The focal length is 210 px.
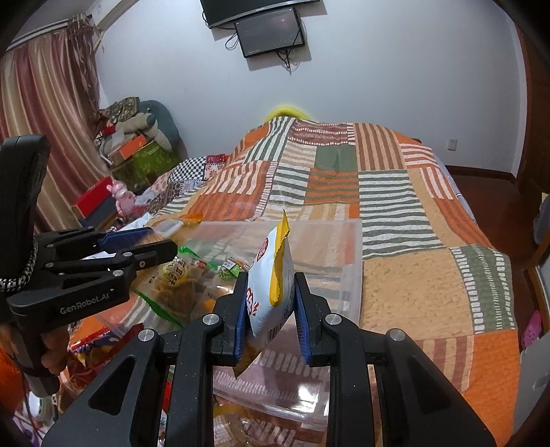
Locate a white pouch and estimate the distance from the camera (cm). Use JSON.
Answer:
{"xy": [272, 275], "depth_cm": 8.3}

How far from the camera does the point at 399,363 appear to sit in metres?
0.049

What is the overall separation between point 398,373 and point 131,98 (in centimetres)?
216.7

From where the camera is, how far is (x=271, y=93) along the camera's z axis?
1211mm

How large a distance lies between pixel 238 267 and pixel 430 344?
19.7 cm

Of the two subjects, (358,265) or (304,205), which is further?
(304,205)

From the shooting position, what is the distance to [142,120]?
1.286 m

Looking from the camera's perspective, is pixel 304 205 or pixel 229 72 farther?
pixel 229 72

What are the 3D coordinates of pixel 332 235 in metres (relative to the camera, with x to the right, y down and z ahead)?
(0.099, 0.010, 0.320)

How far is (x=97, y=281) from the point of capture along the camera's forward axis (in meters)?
0.082

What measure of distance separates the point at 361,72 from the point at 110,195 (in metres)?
1.631

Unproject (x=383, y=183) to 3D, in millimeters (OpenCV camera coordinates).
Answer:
(247, -97, 405)

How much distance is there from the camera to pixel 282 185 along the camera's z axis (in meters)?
0.466

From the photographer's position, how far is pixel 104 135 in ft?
4.445

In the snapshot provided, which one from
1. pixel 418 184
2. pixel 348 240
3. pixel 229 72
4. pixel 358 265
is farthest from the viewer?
pixel 229 72

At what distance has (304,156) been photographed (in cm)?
51.7

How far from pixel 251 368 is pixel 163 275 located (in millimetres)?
134

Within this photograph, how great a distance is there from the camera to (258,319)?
81 mm
